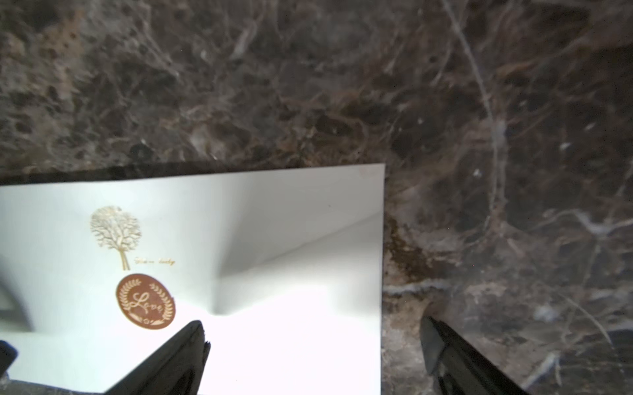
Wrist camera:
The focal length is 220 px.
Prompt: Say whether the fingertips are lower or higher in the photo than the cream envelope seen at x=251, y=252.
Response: Lower

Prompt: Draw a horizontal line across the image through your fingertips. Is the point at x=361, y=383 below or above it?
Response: Below

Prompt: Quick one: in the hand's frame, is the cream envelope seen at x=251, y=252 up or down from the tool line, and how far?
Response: 0.025 m up

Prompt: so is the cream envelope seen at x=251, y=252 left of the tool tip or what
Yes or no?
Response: Yes

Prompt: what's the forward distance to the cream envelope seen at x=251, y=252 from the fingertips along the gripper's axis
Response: 0.016 m

